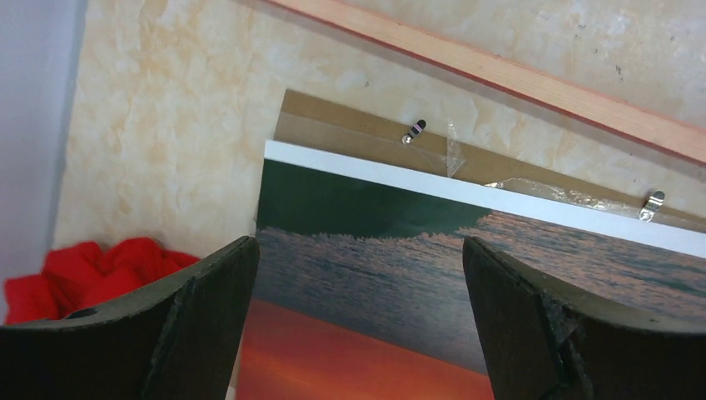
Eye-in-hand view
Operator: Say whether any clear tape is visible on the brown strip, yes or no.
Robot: Yes, clear tape is visible.
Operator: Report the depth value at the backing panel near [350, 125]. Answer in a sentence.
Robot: The z-distance from the camera to the backing panel near [350, 125] is 29.8 cm.
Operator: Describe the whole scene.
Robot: A picture with a white border, showing dark green, rippled grey-blue and orange-red areas, lies on a cream marbled surface with a brown strip along its upper edge. A reddish wooden strip runs across the top right, and a crumpled red cloth lies at the lower left. Two dark gripper fingers reach in from the bottom of the view.
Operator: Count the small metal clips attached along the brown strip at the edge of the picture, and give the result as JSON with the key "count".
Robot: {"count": 2}
